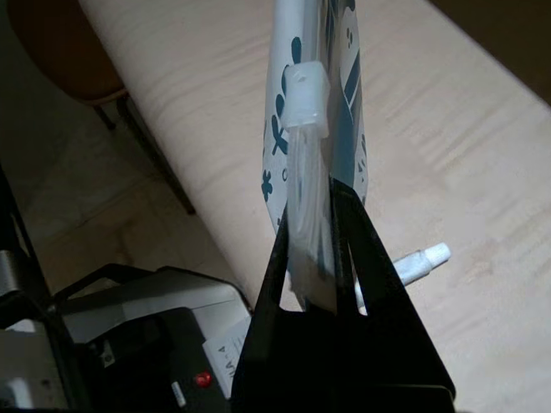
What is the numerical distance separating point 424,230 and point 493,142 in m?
0.070

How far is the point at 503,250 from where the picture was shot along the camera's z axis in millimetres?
210

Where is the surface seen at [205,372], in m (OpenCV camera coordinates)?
(-0.124, 0.291, 0.716)

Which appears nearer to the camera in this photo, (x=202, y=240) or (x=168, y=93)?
(x=168, y=93)

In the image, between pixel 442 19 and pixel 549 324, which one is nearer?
pixel 549 324

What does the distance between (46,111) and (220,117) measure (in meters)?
1.331

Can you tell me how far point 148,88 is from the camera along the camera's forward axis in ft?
0.974

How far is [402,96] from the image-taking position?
9.98 inches

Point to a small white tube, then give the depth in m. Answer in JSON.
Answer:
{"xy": [416, 265], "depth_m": 0.206}

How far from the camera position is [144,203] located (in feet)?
3.768

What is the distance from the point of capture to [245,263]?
0.786 ft

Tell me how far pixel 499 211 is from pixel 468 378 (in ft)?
0.296

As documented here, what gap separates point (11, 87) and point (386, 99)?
1585mm

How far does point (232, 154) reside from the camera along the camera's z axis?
25.9cm

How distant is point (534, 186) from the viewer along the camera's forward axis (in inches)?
8.66

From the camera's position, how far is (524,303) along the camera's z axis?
199 millimetres

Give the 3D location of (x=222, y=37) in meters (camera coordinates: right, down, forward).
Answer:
(-0.039, -0.124, 0.296)

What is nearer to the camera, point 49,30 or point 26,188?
point 49,30
